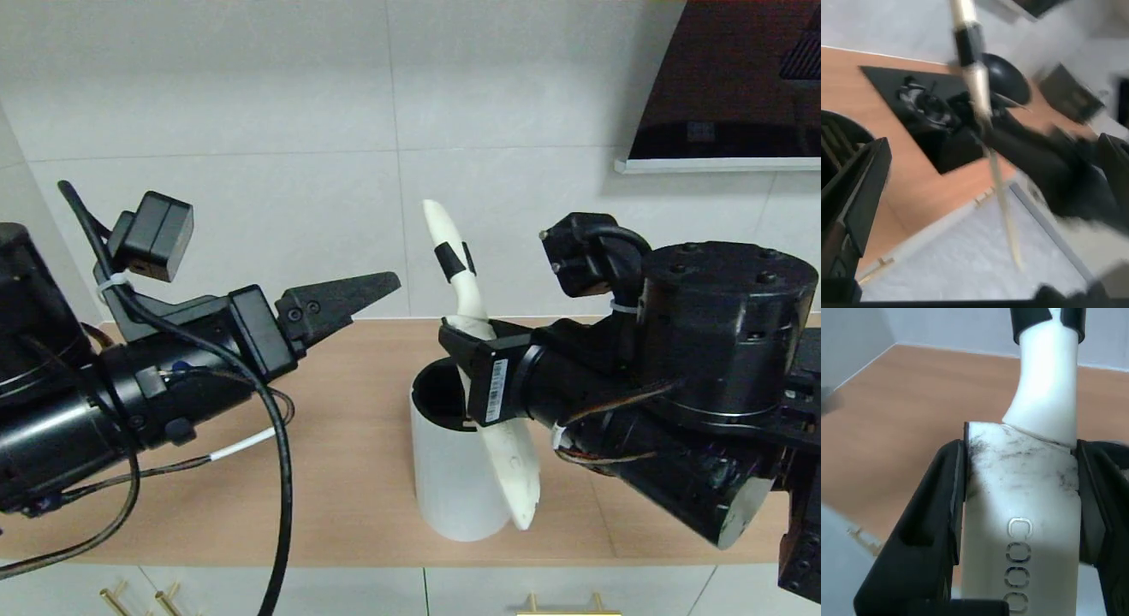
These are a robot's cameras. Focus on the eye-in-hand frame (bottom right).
the point at column 1095, row 389 camera depth: 29 inches
the knife at column 1042, row 362 camera depth: 5 inches
the point at column 864, row 452 camera depth: 33 inches
the point at column 1113, row 405 camera depth: 27 inches
